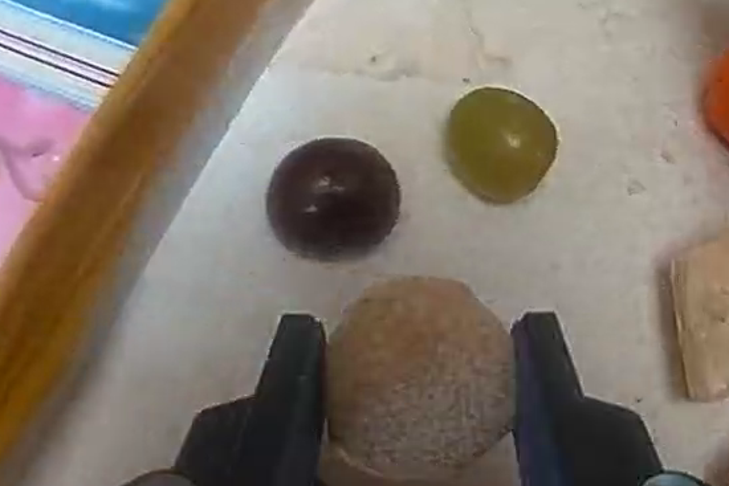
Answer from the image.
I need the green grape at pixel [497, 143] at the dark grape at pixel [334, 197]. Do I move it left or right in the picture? Left
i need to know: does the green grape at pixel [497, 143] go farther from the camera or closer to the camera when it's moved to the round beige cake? Closer
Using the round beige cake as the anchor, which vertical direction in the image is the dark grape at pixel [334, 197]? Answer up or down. Up
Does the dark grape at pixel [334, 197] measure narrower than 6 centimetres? Yes
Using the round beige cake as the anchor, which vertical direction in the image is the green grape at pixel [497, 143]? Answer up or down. Up
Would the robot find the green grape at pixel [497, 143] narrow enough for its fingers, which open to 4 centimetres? Yes
